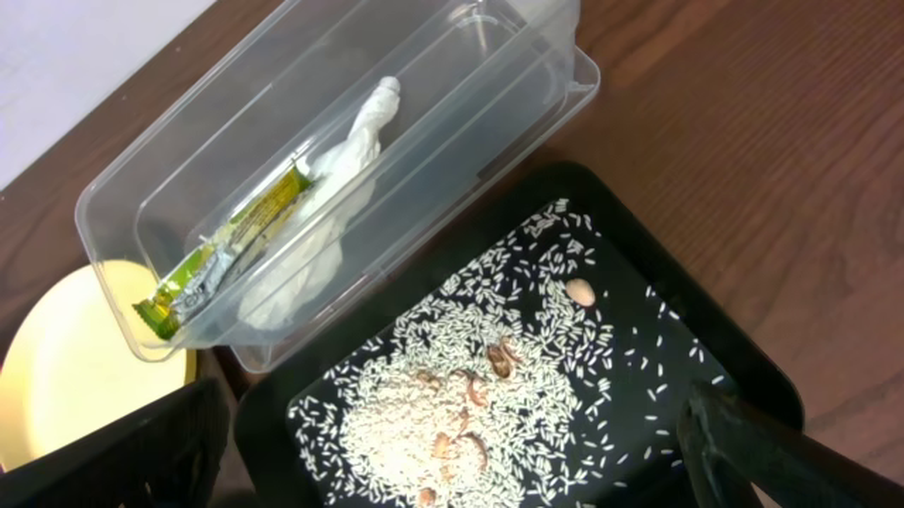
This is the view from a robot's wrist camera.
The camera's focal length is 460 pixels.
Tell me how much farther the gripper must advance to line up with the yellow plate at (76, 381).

about 218 millimetres

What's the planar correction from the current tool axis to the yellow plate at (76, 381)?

left: 303 millimetres; down: 178 millimetres

